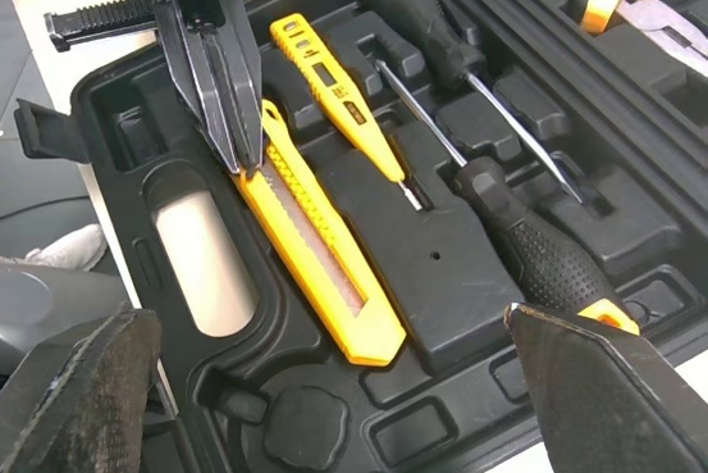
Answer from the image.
**Question:** Could you work out the distance between the yellow utility knife at [324, 259] and the yellow tester pen at [337, 78]? Use a full sentence.
**Answer:** The 3D distance between the yellow utility knife at [324, 259] and the yellow tester pen at [337, 78] comes to 90 millimeters.

**Question:** Give me the width of the yellow tester pen at [337, 78], please. Use a full sentence.
**Answer:** The real width of the yellow tester pen at [337, 78] is roughly 16 millimeters.

**Question:** Who's farther from the camera here, the yellow tester pen at [337, 78] or the yellow utility knife at [324, 259]? Use a full sentence.
**Answer:** Between the yellow tester pen at [337, 78] and the yellow utility knife at [324, 259], the one lying at greater depth is the yellow tester pen.

